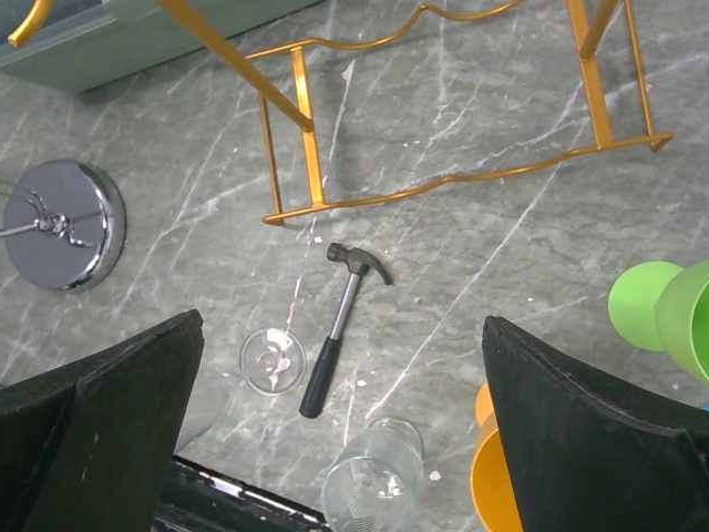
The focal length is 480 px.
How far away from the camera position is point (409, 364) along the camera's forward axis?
446mm

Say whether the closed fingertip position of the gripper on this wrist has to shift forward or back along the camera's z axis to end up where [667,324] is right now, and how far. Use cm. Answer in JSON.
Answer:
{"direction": "forward", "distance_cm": 13.0}

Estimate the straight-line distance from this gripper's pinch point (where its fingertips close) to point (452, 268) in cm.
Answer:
30.3

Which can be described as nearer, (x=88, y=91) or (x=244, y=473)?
(x=244, y=473)

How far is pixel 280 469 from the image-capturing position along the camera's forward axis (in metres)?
0.475

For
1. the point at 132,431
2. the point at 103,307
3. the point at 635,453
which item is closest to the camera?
the point at 635,453

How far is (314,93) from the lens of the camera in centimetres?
47.0

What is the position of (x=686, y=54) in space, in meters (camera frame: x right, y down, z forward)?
(0.277, -0.176, 0.394)

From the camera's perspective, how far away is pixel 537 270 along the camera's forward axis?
0.420 metres

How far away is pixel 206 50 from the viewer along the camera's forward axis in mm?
498

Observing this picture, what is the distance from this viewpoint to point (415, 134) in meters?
0.446

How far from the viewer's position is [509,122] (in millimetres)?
426

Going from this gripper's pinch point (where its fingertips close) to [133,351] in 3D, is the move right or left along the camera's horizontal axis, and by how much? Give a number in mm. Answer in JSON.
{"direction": "left", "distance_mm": 44}

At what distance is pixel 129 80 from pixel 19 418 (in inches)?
21.19

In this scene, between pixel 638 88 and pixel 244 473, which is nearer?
pixel 638 88

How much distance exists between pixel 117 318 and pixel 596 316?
0.477 meters

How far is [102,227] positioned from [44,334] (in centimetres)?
15.0

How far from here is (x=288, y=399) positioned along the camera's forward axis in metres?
0.474

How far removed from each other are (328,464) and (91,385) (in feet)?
1.347

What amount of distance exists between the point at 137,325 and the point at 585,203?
0.458 m

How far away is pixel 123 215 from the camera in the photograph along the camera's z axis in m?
0.516

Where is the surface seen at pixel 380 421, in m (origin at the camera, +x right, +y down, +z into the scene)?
(0.024, 0.146, 0.452)

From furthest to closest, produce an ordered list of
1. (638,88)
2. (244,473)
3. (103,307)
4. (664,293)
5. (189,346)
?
1. (103,307)
2. (244,473)
3. (638,88)
4. (664,293)
5. (189,346)

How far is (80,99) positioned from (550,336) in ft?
1.806

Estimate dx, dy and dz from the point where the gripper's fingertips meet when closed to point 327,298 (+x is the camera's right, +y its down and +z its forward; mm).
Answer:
(-21, 13, 315)

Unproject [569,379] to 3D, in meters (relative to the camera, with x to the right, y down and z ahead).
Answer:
(0.041, 0.022, 0.091)
